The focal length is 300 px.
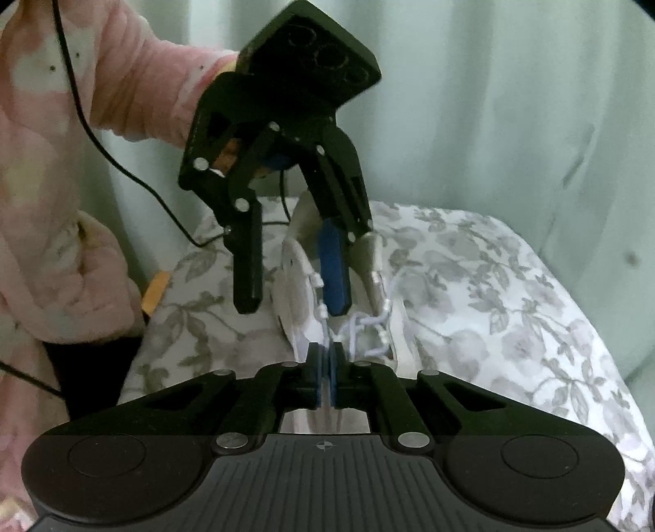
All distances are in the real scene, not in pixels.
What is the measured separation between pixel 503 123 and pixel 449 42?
17.6 centimetres

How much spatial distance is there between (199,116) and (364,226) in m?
0.128

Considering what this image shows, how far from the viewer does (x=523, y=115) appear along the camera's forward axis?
37.9cm

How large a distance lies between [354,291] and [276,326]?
0.113 meters

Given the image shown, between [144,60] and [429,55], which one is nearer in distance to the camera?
[144,60]

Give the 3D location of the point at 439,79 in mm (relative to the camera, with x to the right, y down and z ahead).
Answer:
(196, -339, 409)

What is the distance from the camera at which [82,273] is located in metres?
0.236

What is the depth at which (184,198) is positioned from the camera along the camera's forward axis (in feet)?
1.982

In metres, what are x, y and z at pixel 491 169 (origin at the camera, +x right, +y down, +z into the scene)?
(0.319, -0.211, 0.494)

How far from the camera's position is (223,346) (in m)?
0.257

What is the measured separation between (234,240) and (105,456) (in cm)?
11.4

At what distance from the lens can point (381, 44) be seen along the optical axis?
1.272ft

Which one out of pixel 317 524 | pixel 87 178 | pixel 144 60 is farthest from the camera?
pixel 87 178

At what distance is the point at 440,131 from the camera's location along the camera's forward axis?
0.471 metres

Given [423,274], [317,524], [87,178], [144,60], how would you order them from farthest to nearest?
[87,178] > [423,274] > [144,60] > [317,524]

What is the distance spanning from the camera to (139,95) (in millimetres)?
237

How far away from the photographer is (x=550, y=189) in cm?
37.3

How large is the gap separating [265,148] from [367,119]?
1.274 feet

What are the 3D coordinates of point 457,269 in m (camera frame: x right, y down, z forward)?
(0.178, -0.014, 0.381)

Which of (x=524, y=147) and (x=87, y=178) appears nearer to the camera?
(x=524, y=147)

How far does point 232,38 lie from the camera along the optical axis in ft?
1.287

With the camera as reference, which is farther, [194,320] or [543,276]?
[543,276]

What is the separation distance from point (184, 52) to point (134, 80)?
0.199ft
